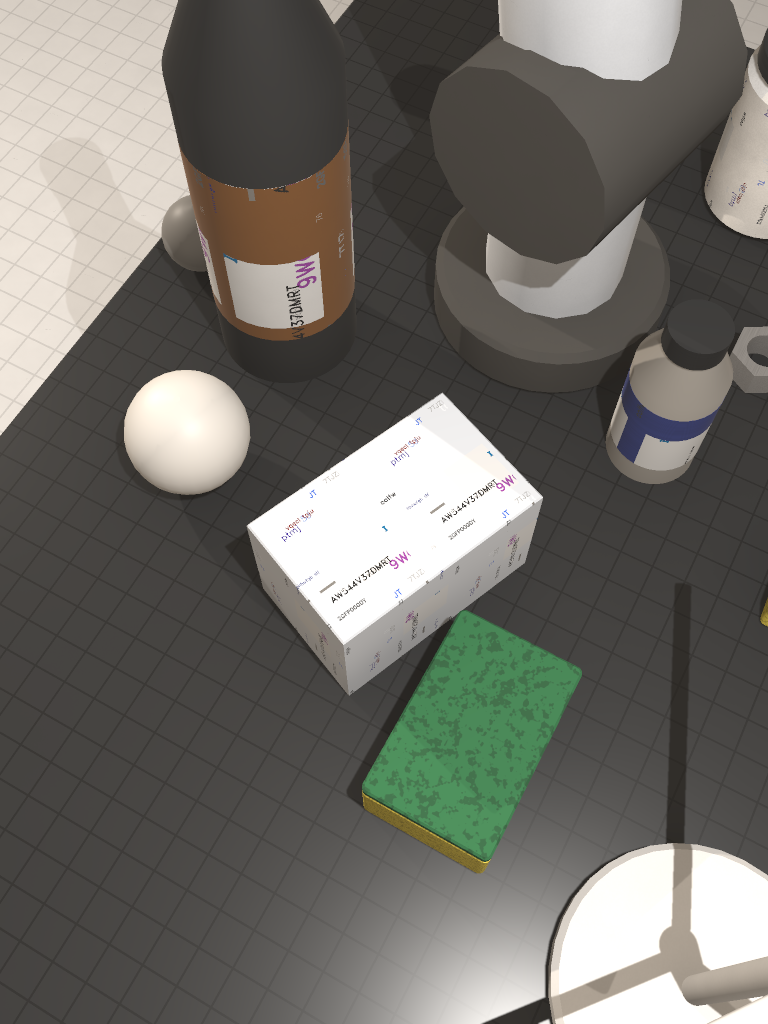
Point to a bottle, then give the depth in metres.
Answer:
(672, 393), 0.498 metres

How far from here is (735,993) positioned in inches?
15.07

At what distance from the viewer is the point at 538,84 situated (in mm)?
431

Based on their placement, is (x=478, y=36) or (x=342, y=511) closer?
(x=342, y=511)

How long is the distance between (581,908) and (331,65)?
1.199 ft

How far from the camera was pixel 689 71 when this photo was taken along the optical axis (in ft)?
1.503

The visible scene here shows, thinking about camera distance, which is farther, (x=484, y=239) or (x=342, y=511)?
(x=484, y=239)

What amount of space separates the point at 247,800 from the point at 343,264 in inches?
10.32

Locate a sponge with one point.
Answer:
[470, 740]

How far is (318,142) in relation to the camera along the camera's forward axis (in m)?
0.453

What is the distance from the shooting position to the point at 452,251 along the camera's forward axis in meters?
0.593

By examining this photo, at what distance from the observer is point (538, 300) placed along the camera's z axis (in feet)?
1.848

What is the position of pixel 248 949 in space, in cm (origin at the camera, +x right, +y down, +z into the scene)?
(-5.9, 18.9, 46.7)

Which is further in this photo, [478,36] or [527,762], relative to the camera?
[478,36]

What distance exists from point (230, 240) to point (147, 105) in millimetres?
1331

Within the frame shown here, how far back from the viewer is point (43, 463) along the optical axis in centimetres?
57.4

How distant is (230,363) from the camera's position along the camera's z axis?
602 mm

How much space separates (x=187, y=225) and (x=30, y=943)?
370 mm

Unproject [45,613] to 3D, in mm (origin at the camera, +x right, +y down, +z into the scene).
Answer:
(-168, 50, 536)
